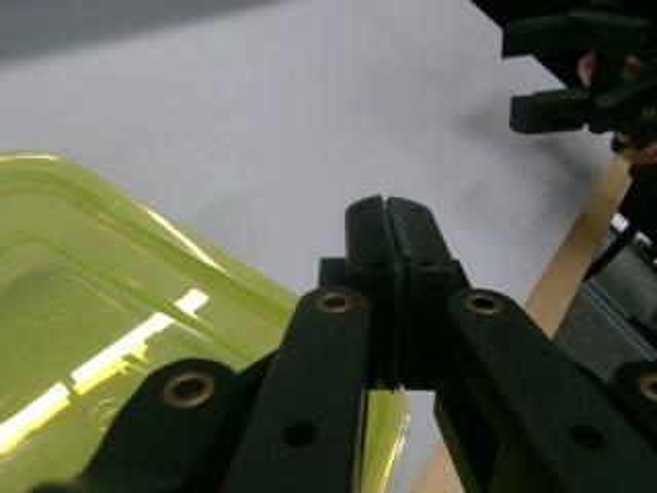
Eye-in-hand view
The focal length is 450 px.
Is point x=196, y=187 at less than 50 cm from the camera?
Yes

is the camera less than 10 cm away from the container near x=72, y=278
No

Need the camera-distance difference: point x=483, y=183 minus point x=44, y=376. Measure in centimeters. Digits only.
14.2

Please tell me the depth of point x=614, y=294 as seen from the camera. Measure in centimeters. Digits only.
120.3

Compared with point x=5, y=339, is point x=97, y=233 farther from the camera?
Yes

